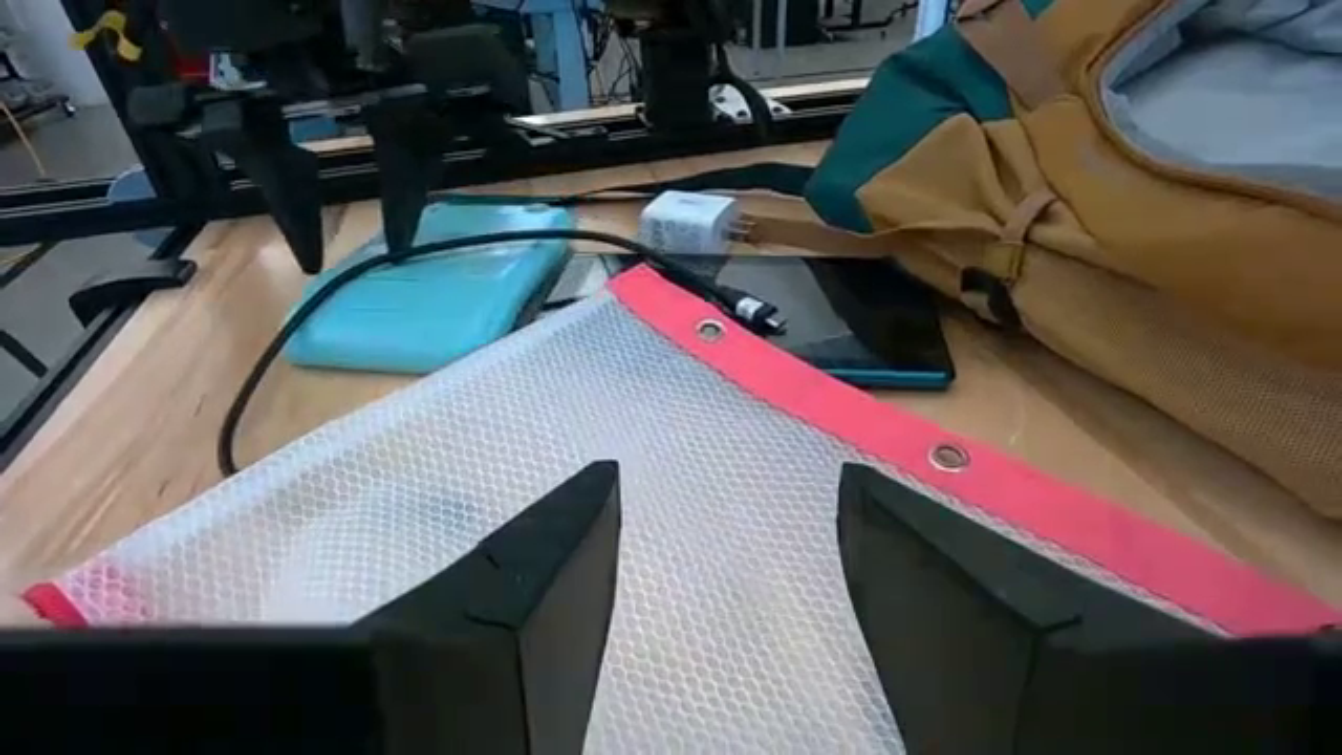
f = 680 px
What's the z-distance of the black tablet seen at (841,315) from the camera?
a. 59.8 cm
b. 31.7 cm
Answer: b.
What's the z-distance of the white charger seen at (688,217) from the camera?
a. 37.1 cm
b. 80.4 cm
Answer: a.
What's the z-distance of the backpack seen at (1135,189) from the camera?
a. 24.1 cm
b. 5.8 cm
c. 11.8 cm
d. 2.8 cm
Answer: a.
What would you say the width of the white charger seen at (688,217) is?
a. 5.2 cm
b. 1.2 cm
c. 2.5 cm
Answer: a.
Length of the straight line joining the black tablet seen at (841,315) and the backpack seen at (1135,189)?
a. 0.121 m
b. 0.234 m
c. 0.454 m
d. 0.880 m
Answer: a.
